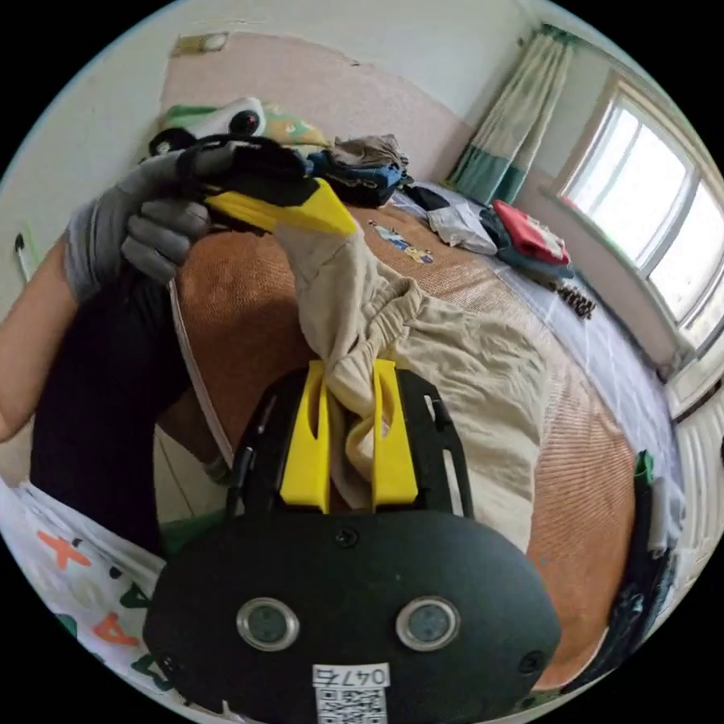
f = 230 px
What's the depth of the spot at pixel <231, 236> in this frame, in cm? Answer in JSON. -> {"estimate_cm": 39.2}
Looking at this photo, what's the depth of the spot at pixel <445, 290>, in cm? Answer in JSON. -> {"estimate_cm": 48.2}
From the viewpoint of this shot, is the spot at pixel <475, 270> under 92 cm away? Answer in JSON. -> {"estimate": true}
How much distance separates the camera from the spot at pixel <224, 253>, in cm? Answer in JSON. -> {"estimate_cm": 35.8}
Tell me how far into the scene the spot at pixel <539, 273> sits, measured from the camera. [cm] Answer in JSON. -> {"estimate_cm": 74.6}
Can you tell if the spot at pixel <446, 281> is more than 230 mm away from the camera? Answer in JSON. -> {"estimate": true}
